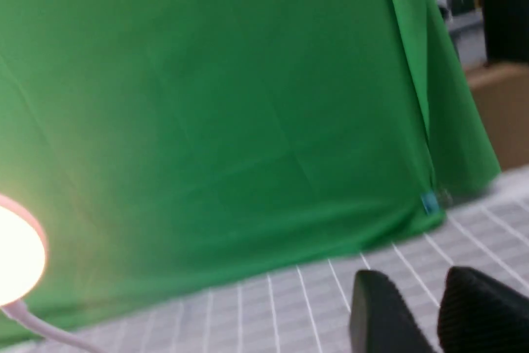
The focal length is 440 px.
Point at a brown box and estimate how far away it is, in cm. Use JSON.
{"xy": [506, 113], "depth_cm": 69.1}
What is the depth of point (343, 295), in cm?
57.7
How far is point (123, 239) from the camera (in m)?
0.674
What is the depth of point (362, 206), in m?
0.664
